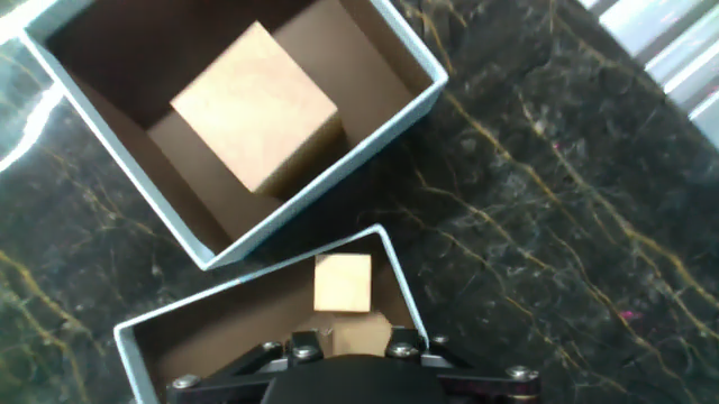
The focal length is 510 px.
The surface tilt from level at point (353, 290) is 1 degree.
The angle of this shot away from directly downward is 2 degrees.
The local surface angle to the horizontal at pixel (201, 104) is 2 degrees.
